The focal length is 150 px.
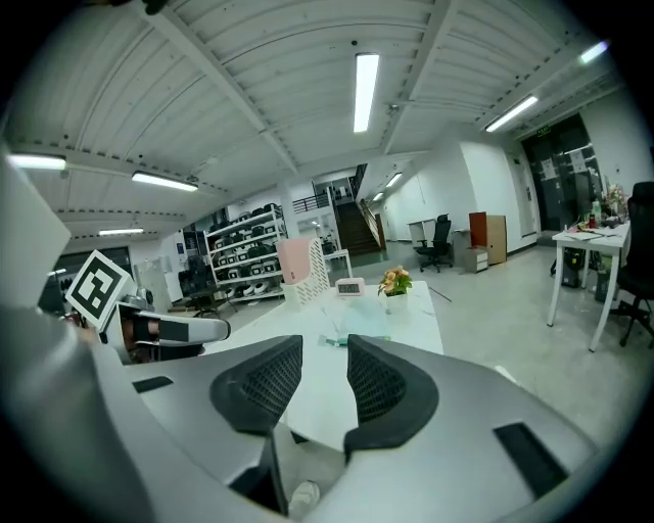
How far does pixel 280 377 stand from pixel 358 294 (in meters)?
0.64

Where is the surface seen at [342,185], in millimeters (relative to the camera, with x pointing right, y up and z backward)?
(529, 2234, -4405)

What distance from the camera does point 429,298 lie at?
47.8 cm

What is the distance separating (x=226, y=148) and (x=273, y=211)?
1419 mm

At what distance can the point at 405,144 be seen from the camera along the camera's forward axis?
2.73m

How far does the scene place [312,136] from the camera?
222.5 centimetres

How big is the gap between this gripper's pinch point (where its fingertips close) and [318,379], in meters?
0.26

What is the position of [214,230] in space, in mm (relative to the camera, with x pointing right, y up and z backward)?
(-2674, 688, -3214)

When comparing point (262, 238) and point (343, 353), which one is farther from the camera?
point (262, 238)

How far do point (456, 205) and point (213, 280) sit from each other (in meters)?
5.97

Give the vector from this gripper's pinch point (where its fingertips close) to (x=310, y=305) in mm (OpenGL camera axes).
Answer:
(-63, -164, -585)

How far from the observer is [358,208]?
4.48 meters

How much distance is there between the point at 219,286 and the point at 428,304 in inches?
160.96

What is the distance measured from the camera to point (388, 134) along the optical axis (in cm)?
228.2

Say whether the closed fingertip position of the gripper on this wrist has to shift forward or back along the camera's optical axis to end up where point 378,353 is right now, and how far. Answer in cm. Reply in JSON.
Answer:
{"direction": "back", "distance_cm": 3.3}

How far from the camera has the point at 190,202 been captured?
2.98 metres

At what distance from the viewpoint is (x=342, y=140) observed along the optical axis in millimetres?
2514

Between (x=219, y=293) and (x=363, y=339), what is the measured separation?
4119 millimetres

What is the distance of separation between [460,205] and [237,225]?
4.65 metres

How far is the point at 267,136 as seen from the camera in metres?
1.77

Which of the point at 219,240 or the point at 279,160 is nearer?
the point at 279,160

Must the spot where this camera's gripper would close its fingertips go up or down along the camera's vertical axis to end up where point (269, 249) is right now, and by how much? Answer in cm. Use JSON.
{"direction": "up", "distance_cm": 25.0}

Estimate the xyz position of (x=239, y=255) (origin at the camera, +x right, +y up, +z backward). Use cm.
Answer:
(-195.6, 7.0, -325.9)

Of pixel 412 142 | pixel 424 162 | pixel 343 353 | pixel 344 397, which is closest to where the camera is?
pixel 344 397

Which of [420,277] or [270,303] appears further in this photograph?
[270,303]

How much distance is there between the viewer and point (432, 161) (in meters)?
2.77

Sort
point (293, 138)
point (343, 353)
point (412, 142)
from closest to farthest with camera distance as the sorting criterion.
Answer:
point (343, 353)
point (293, 138)
point (412, 142)
